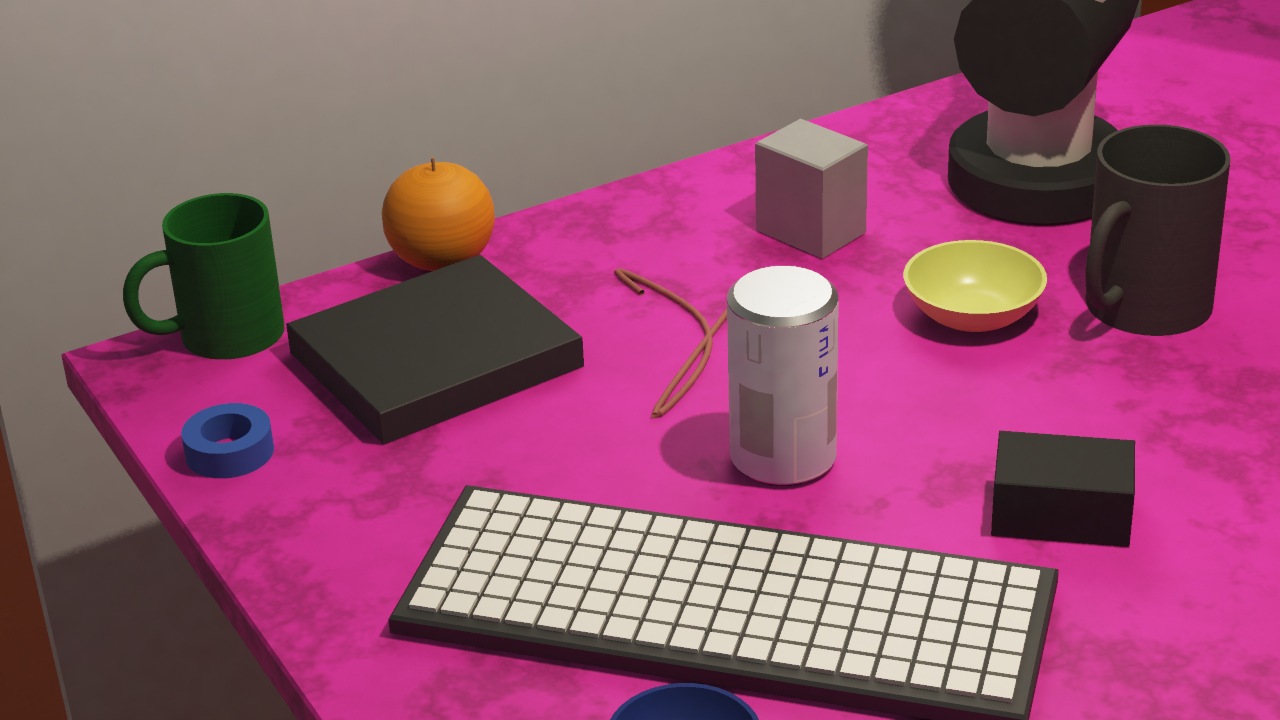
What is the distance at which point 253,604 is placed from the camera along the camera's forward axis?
1329mm

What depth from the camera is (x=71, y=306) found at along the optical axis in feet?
5.856

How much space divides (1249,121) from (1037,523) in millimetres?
569

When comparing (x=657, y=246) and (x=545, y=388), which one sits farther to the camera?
(x=657, y=246)

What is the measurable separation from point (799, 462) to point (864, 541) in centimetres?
8.0

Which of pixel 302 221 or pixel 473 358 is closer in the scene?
pixel 473 358

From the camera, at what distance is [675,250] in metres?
1.648

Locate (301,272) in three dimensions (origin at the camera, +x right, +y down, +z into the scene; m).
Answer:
(-0.276, -0.071, 1.879)

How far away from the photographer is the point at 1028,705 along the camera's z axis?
3.983 feet

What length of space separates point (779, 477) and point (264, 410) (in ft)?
1.132

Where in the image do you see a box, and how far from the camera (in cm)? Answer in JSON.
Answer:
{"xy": [434, 347], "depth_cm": 150.6}

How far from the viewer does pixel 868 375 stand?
4.935ft

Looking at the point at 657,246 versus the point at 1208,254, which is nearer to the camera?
the point at 1208,254

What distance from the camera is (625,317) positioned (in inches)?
62.00

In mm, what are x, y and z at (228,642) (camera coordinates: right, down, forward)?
(-361, 248, 2020)

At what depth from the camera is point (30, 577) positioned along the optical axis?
250.4 cm

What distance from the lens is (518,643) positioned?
1277 mm

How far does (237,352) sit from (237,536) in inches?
7.85
